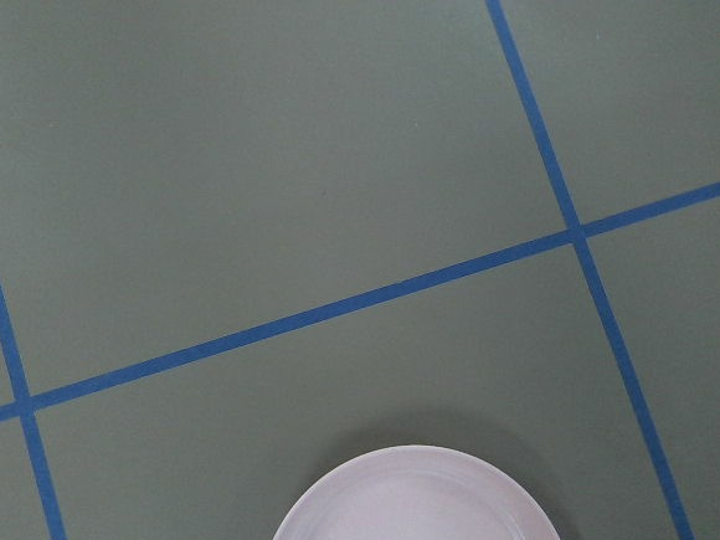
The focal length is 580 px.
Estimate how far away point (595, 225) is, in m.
0.417
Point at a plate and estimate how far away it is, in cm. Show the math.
Position in the image: (410, 520)
Opposite edges: (283, 520), (549, 520)
Size in the image = 549 - 283 = 266 px
Actual size ~ 17.1 cm
Distance from the camera = focal length * actual size / size in the image = 580 * 17.1 / 266 = 37.3 cm
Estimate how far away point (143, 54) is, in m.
0.423
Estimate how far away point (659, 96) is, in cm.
42.6
